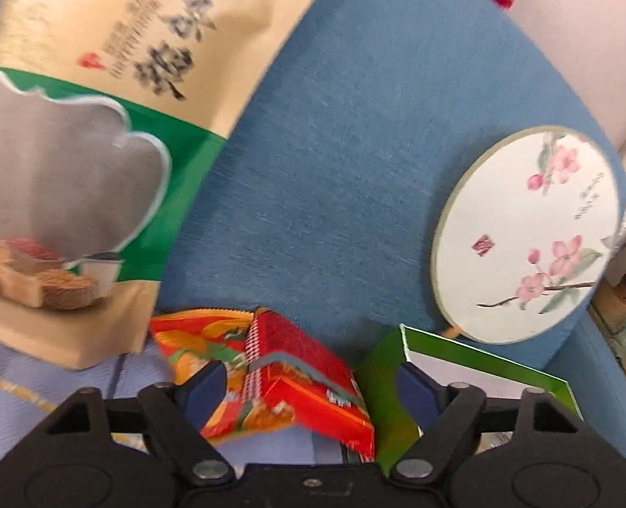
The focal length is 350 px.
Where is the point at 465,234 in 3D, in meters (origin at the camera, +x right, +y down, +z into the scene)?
(0.108, -0.016, 0.231)

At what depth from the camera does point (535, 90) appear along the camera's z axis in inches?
8.76

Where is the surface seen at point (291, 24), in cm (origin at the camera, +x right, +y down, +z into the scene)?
(-1.0, -11.4, 14.4)

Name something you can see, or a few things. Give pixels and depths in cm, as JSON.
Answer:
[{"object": "sofa backrest", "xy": [349, 131], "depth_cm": 20.3}, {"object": "red-and-orange snack packet", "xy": [284, 376], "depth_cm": 17.9}]

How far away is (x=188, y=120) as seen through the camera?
14.4 cm

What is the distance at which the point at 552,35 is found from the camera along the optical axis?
0.819 ft

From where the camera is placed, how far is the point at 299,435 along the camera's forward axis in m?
0.205

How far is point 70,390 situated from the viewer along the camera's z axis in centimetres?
14.7

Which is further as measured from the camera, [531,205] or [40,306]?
[531,205]

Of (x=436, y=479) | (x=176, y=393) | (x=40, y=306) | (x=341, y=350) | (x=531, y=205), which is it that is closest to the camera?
(x=436, y=479)

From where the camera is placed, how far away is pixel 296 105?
7.50 inches

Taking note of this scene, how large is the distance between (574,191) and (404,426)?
0.724 ft

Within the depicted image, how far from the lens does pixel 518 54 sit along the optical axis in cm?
21.0

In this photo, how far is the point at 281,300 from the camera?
0.799 feet

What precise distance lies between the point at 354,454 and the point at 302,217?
0.546 feet

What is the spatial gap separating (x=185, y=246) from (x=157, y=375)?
84 millimetres

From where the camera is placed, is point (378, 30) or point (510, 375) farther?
point (510, 375)

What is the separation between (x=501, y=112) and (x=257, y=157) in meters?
0.183
